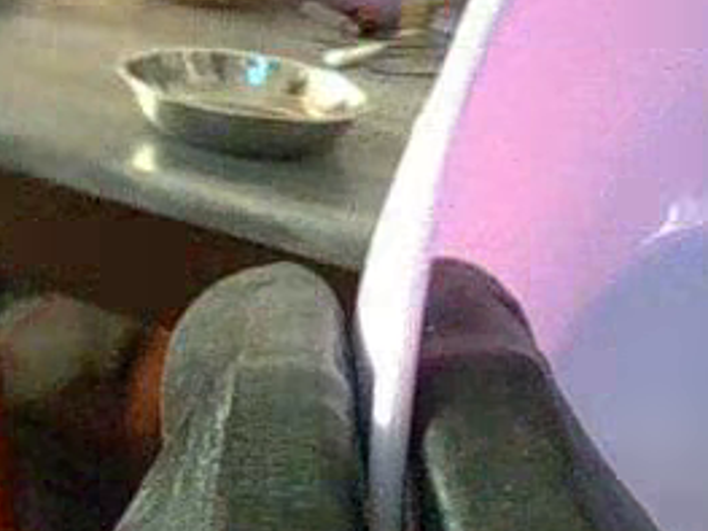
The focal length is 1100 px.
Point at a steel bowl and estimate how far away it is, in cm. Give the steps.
Location: (251, 117)
Opposite edges: (130, 87), (354, 119)
Span in the image = √((354 - 130)² + (119 - 87)²) = 226 px
True span ≈ 12.5 cm
Distance from the camera = focal length · true span / span in the image = 1100 · 12.5 / 226 = 60.8 cm
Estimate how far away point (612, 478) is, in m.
0.07
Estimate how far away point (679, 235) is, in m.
0.14
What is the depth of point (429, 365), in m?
0.07
